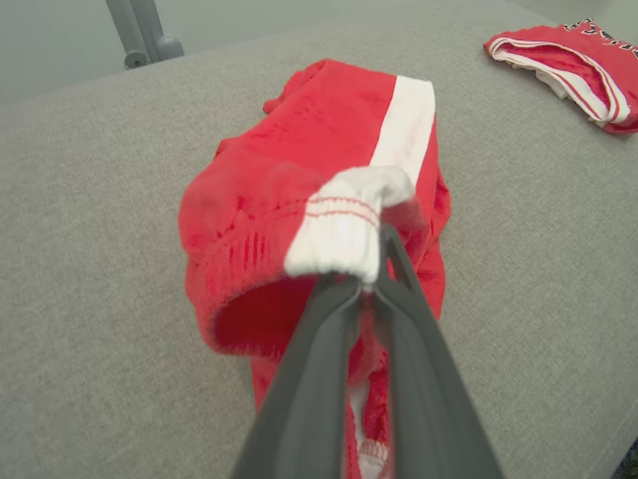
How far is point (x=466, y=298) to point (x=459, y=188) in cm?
around 8.9 cm
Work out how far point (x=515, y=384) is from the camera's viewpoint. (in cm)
around 20.4 cm
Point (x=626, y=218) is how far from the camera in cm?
around 27.2 cm
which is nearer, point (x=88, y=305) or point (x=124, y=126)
point (x=88, y=305)
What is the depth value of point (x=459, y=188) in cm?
around 27.2 cm
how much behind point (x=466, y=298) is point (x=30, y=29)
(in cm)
around 30.3 cm
